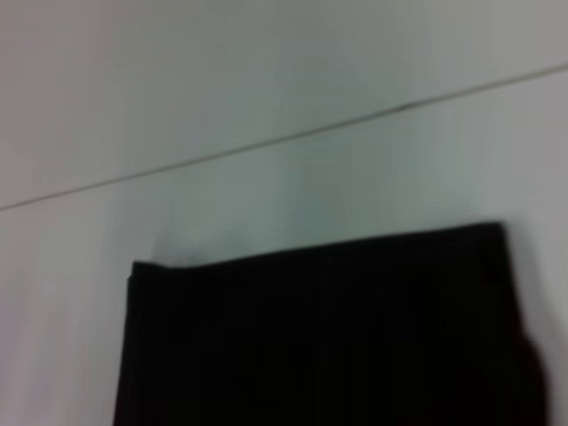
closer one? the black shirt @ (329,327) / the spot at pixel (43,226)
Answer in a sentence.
The black shirt @ (329,327) sits closer.

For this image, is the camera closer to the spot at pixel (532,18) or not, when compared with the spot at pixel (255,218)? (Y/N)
Y

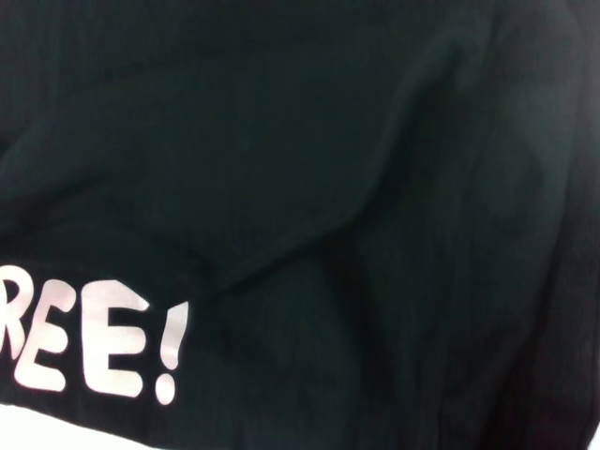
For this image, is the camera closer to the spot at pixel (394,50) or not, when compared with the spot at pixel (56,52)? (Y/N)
Y

